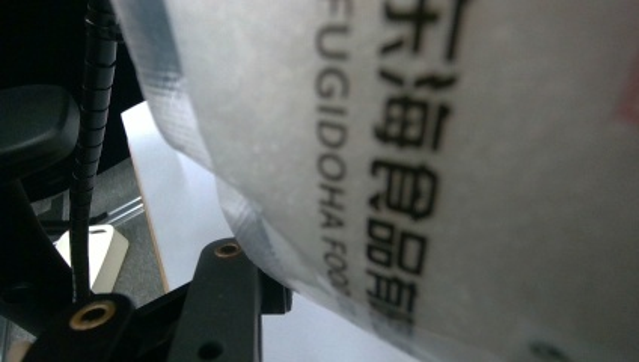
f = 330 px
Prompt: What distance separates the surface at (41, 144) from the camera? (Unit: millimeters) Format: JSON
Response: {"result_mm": 200}

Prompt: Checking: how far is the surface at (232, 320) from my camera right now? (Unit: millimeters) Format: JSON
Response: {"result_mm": 66}

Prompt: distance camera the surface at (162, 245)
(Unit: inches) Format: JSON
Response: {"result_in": 9.5}

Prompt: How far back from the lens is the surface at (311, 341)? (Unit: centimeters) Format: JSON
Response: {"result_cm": 17.8}

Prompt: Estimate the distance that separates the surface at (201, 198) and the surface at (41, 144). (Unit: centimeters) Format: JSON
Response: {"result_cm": 10.4}

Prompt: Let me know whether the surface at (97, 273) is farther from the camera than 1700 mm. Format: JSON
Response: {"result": false}

